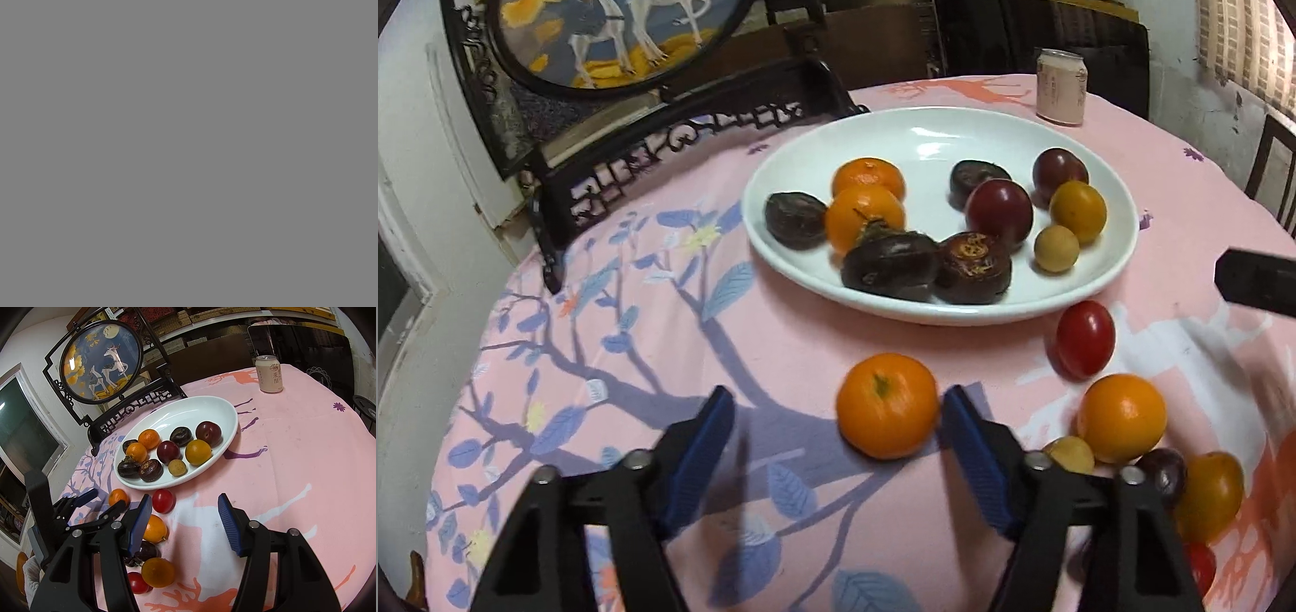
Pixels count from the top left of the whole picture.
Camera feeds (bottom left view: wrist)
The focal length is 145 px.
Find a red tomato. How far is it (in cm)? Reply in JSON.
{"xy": [162, 501], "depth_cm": 17.8}
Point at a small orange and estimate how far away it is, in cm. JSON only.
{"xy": [118, 496], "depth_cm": 21.4}
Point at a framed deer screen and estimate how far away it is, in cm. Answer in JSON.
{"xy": [101, 363], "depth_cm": 32.8}
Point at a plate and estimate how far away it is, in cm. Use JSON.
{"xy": [211, 408], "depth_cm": 29.0}
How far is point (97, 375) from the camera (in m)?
0.347
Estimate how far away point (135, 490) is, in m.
0.242
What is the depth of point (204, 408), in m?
0.305
